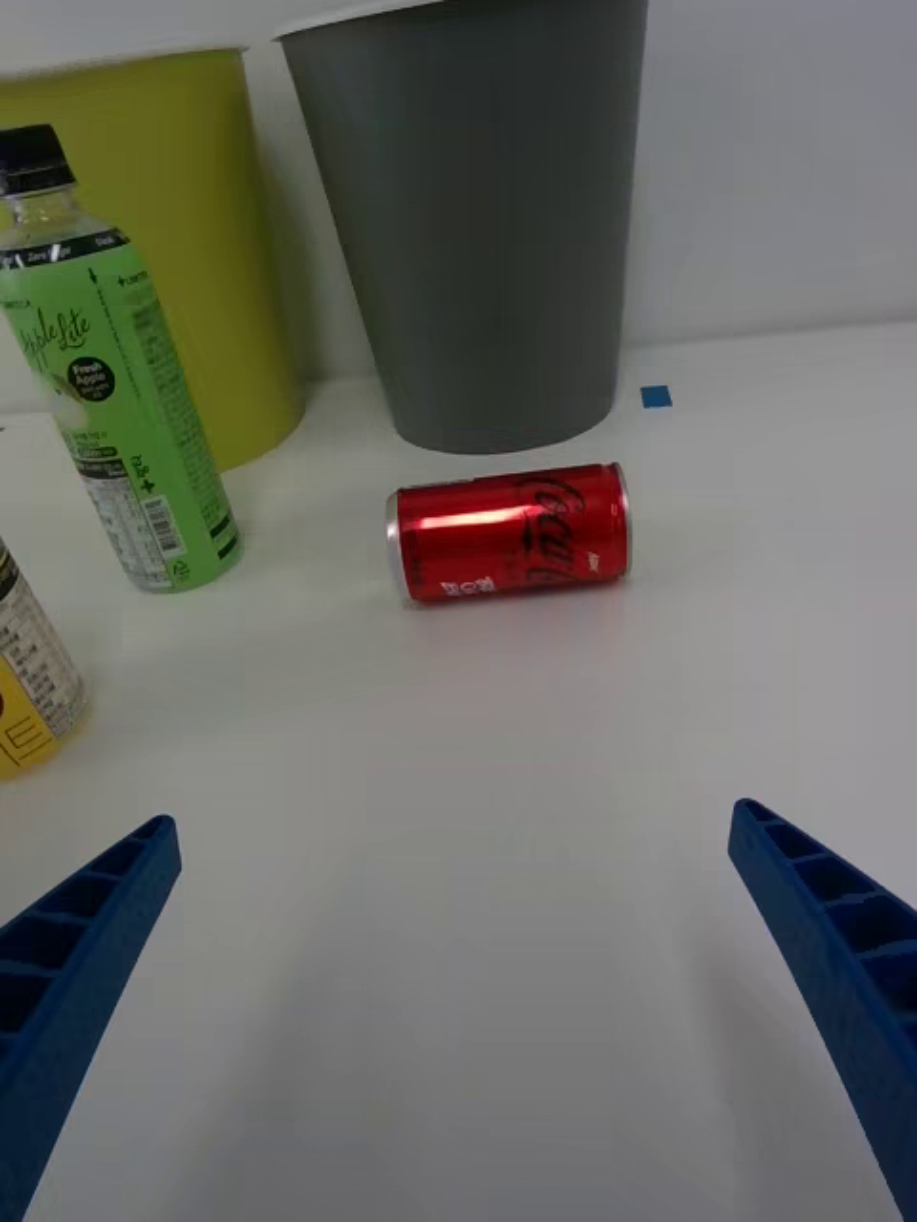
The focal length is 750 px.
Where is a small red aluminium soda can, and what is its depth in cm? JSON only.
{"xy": [568, 524], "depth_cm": 31.9}
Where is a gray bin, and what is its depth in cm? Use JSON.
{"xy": [478, 197], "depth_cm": 37.9}
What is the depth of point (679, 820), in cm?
24.3
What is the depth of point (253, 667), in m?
0.34
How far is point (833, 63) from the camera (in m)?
0.48
